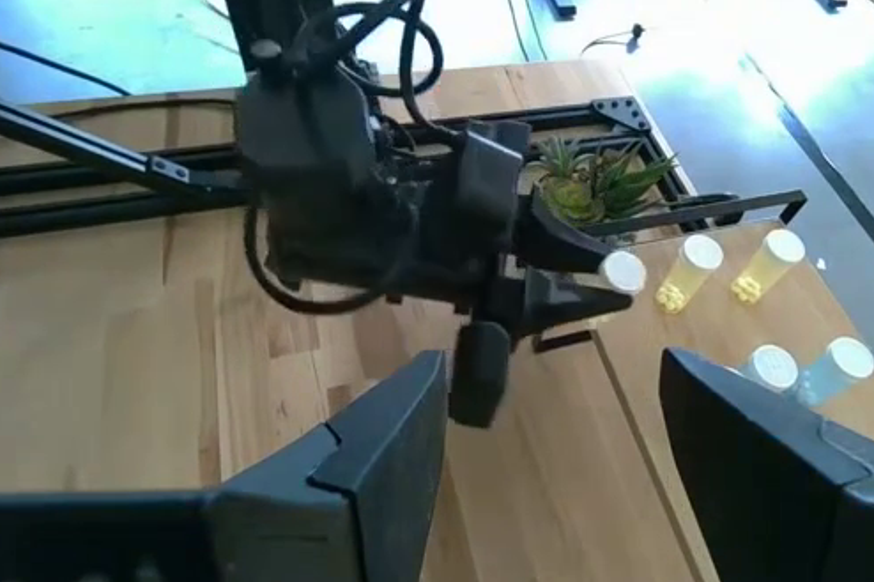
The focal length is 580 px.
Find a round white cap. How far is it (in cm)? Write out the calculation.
Position in the image: (621, 269)
Endpoints: (607, 256), (641, 289)
Span in the image = sqrt((641 - 607)^2 + (289 - 256)^2) = 47 px
True span ≈ 3.1 cm
Depth = focal length * true span / span in the image = 580 * 3.1 / 47 = 38.3 cm
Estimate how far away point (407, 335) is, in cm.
53.6
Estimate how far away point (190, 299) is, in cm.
52.5
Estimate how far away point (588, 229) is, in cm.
55.8
